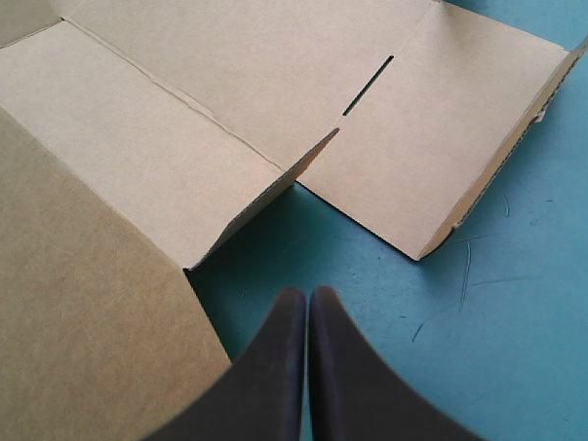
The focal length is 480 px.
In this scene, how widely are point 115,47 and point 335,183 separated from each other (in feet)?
0.766

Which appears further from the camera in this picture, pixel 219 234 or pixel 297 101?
pixel 297 101

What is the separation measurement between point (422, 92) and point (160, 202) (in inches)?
7.81

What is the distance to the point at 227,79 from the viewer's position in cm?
37.8

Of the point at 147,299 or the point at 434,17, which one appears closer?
the point at 147,299

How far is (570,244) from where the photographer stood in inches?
11.36

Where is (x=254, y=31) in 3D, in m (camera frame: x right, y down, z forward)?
(-0.033, -0.155, 0.388)

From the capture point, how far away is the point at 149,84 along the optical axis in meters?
0.389

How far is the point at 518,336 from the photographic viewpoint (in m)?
0.279

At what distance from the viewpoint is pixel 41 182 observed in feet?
1.122

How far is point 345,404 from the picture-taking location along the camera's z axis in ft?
0.237

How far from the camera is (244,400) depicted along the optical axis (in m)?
0.073

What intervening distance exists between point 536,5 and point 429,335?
0.250 meters

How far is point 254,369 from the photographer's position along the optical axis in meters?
0.083

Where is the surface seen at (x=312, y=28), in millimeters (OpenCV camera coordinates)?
(15, -153, 377)

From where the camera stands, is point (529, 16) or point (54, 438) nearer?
point (54, 438)

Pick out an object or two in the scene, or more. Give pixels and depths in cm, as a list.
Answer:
- slotted floor panel [436, 130]: 32.8 cm

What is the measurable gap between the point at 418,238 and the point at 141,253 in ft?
0.576
